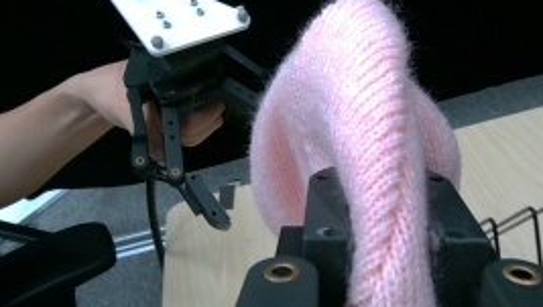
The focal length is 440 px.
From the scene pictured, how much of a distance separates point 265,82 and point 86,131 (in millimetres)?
195

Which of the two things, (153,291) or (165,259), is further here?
(153,291)

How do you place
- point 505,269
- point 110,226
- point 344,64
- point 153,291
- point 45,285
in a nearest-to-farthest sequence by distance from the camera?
point 505,269 < point 344,64 < point 45,285 < point 153,291 < point 110,226

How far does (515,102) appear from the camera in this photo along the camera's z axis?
1476 mm

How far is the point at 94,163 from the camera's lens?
143.0cm

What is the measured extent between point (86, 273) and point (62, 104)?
0.23 m

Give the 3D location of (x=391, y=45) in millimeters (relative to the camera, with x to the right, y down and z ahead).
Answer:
(23, -21, 84)

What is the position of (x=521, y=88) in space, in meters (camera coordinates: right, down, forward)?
(0.915, -0.241, 1.519)

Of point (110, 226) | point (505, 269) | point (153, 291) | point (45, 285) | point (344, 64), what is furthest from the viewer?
point (110, 226)

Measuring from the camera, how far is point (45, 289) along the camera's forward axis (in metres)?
0.53

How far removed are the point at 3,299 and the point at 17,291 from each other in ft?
0.05

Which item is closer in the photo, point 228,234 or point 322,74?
point 322,74

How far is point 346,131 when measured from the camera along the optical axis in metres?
0.09

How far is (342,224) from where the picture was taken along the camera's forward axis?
0.08 metres

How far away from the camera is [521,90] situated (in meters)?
1.51

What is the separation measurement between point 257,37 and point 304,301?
1.13 meters

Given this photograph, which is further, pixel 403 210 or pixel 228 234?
pixel 228 234

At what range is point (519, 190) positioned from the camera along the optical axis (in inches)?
20.44

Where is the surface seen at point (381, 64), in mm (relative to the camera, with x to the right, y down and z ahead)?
(21, -17, 84)

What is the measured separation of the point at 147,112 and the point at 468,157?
448 millimetres

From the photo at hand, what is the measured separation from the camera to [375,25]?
0.282ft

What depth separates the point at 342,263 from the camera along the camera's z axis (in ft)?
0.26

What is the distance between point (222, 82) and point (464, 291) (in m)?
0.26
